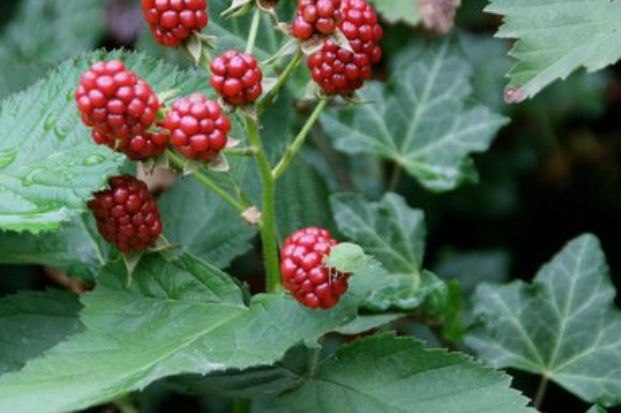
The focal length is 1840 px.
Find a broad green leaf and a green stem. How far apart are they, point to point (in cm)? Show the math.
Broad green leaf: pixel (42, 149), depth ≈ 35.9 cm
Green stem: pixel (266, 206), depth ≈ 35.8 cm
Offset in the image plane ≈ 4.5 cm
Depth offset = 35.9 - 35.8 = 0.1 cm
Total distance = √(offset in the image plane² + depth offset²) = √(4.5² + 0.1²) = 4.5 cm
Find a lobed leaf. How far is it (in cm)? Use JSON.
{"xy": [563, 326], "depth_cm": 41.0}
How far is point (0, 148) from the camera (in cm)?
36.4
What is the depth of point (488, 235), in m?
0.593
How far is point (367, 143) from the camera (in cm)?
44.6
